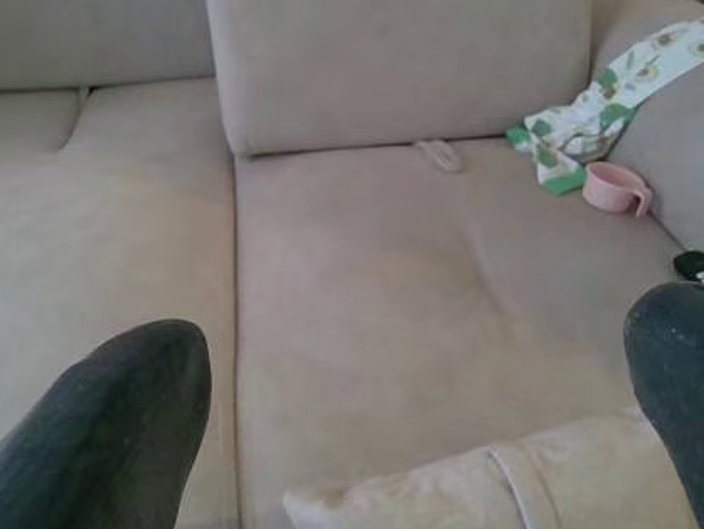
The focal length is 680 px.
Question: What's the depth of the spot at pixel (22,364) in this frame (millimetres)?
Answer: Approx. 676 millimetres

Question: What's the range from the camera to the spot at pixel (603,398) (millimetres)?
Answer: Approx. 642 millimetres

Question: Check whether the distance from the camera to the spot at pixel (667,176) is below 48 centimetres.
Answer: No

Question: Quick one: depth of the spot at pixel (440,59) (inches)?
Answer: Approx. 38.2 inches

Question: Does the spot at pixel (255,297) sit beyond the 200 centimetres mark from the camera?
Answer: No

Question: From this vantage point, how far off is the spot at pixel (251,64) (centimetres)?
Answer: Approx. 94.1 centimetres

